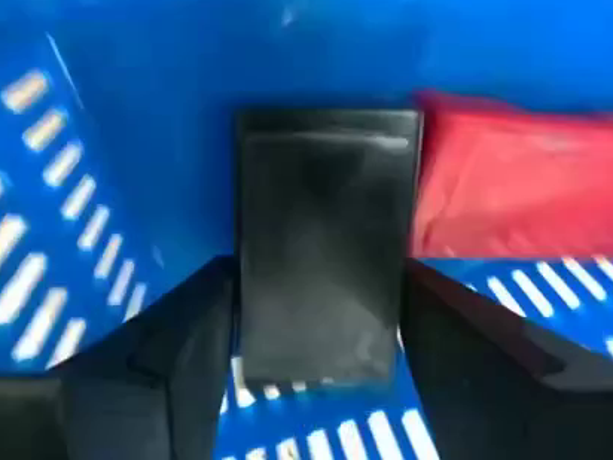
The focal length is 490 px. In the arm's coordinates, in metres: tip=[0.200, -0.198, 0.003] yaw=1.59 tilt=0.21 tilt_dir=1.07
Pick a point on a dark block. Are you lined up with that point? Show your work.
Dark block: pixel (326, 161)
Where the gripper would land: (317, 278)
Error right in the picture ≈ 0.000 m
Error up in the picture ≈ 0.029 m
Picture right, in the arm's axes = (cos(yaw), sin(yaw)) = (cos(1.59), sin(1.59)) = (-0.019, 1.000)
Picture up, in the arm's axes = (-sin(yaw), cos(yaw)) = (-1.000, -0.019)
Move = error right * picture right + error up * picture up = 0.000 * (-0.019, 1.000) + 0.029 * (-1.000, -0.019) = (-0.029, -0.001) m
Goal = tip + move = (0.200, -0.198) + (-0.029, -0.001) = (0.171, -0.199) m
Distance to move = sqrt((-0.029)^2 + (-0.001)^2) = 0.029 m
Lined up (within 0.02 m)? 0.029 >= 0.02, so no
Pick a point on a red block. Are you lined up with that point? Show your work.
Red block: pixel (542, 182)
Where the gripper would land: (317, 278)
Error right in the picture ≈ 0.065 m
Error up in the picture ≈ 0.011 m
Picture right, in the arm's axes = (cos(yaw), sin(yaw)) = (cos(1.59), sin(1.59)) = (-0.019, 1.000)
Picture up, in the arm's axes = (-sin(yaw), cos(yaw)) = (-1.000, -0.019)
Move = error right * picture right + error up * picture up = 0.065 * (-0.019, 1.000) + 0.011 * (-1.000, -0.019) = (-0.012, 0.065) m
Goal = tip + move = (0.200, -0.198) + (-0.012, 0.065) = (0.188, -0.133) m
Distance to move = sqrt((-0.012)^2 + 0.065^2) = 0.066 m
Lined up (within 0.02 m)? 0.066 >= 0.02, so no
